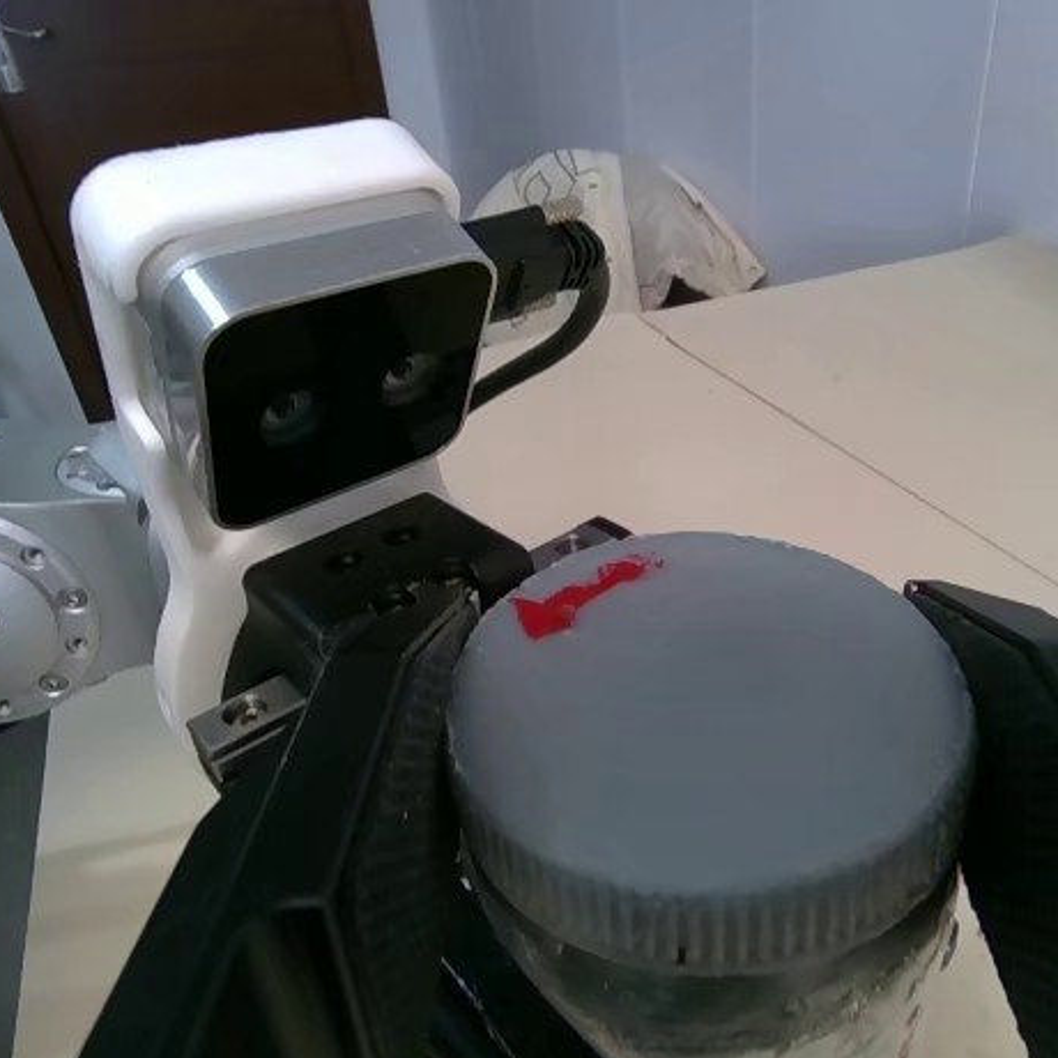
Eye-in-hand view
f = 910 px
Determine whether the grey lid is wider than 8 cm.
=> No.
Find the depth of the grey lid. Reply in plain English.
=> 7.4 cm, roughly.
